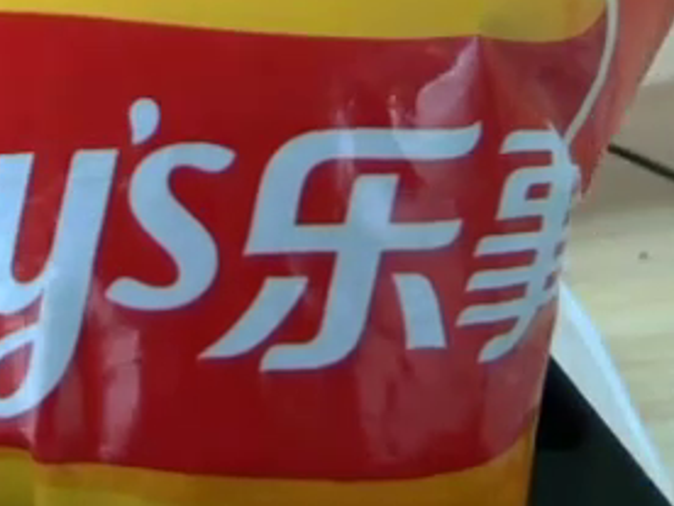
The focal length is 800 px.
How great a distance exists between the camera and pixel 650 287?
38.3cm

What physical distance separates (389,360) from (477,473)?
0.014 metres

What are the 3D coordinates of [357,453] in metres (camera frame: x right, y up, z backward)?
(0.001, -0.016, -0.065)

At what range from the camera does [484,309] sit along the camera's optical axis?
0.218ft

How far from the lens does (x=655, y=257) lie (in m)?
0.400

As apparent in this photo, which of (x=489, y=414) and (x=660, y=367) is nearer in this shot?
(x=489, y=414)

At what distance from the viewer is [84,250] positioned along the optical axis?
0.057 m

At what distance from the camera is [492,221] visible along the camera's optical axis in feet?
0.211

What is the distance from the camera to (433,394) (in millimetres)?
66

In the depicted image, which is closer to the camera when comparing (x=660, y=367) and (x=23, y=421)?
(x=23, y=421)

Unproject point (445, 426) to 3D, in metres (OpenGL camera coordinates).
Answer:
(0.008, -0.014, -0.068)

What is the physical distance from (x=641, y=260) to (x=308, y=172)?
0.368 m

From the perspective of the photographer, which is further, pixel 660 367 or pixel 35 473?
pixel 660 367

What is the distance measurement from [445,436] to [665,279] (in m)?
0.342

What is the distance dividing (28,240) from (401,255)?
28mm

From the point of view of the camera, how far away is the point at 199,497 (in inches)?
2.51

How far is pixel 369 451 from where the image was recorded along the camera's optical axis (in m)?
0.066
